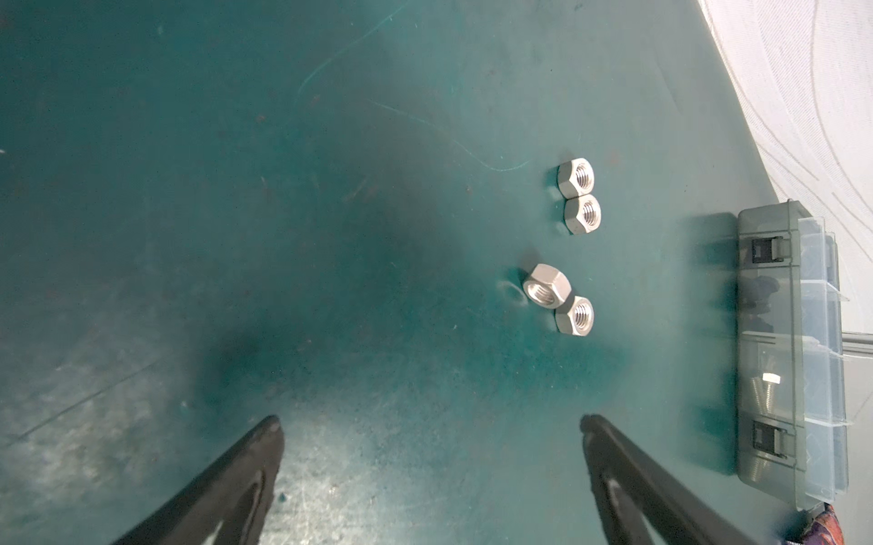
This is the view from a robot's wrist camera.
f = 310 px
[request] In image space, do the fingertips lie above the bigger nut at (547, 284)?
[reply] No.
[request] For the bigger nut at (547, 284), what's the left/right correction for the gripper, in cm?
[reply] Right: 6.6 cm.
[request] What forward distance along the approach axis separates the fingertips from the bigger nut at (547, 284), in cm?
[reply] 8.6 cm.
